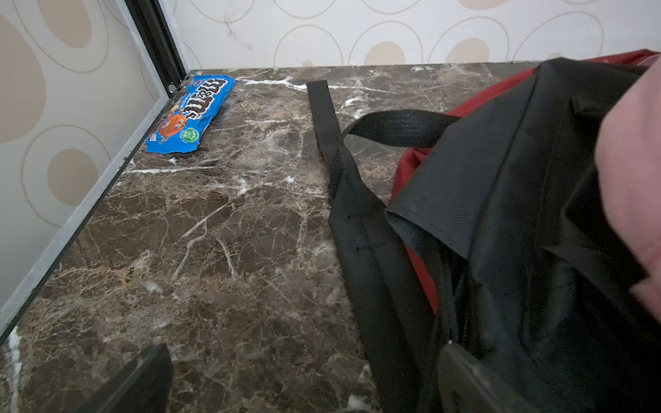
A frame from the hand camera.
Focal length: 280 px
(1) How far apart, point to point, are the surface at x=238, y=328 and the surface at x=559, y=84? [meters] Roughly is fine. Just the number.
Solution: 0.27
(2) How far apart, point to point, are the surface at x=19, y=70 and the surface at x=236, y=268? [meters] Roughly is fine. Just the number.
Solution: 0.26
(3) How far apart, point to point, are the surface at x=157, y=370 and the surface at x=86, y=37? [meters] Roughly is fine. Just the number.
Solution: 0.37
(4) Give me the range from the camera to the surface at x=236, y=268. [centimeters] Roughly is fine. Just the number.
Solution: 20
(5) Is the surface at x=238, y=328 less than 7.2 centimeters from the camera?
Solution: nope
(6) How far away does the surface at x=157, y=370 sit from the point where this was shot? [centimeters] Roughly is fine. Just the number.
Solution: 8
